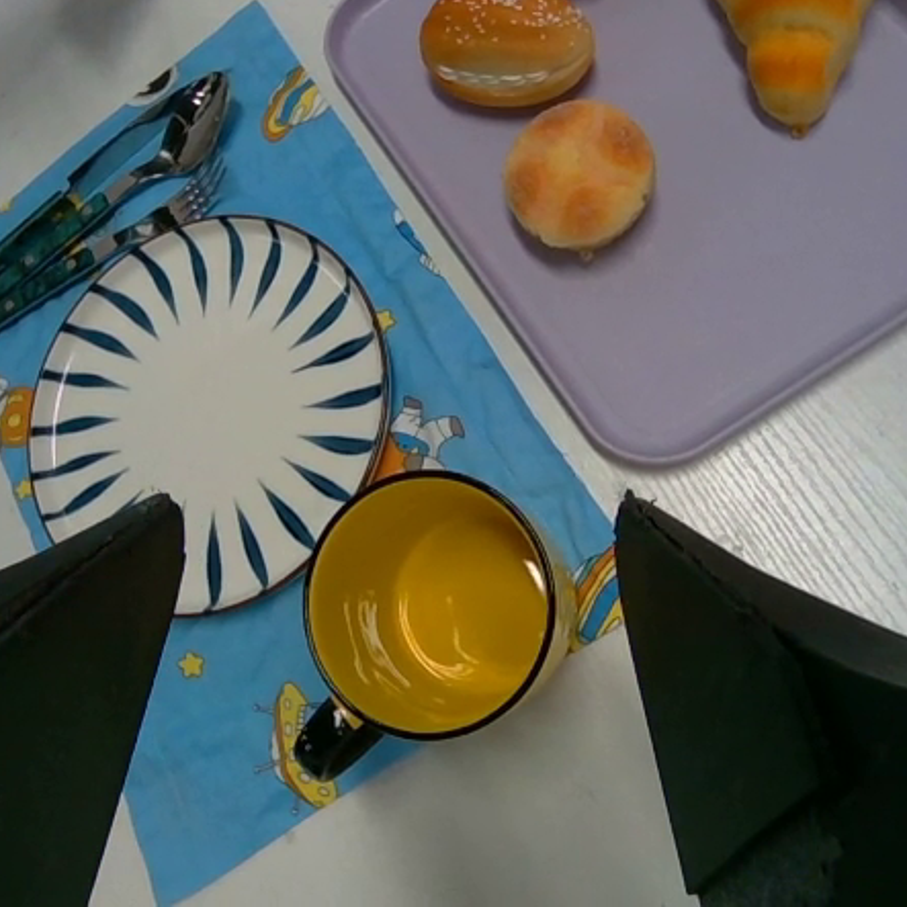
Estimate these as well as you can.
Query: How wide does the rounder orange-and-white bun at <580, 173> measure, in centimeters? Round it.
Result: 6
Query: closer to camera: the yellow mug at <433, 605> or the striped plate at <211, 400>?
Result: yellow mug
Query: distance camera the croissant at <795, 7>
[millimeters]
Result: 325
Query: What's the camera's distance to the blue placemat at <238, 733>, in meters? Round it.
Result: 0.36
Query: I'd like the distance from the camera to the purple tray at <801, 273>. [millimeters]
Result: 336
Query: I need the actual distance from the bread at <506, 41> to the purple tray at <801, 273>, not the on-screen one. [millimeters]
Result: 165
